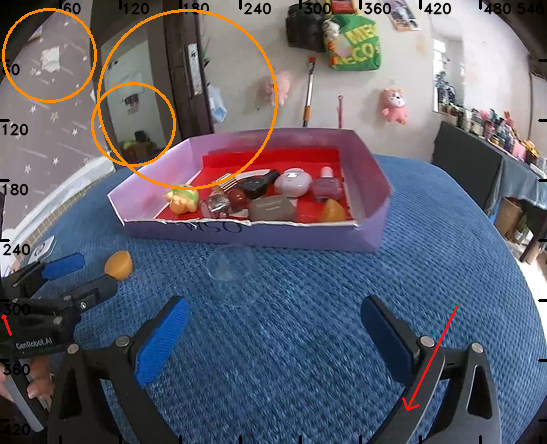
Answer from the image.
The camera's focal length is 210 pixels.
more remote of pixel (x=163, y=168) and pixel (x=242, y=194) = Pixel (x=163, y=168)
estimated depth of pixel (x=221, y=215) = 9.2 inches
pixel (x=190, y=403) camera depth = 3.8 inches
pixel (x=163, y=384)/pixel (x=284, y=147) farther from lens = Pixel (x=284, y=147)
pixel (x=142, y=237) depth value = 9.4 inches
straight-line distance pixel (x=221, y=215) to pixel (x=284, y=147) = 7.4 inches
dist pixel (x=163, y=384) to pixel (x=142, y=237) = 7.6 inches
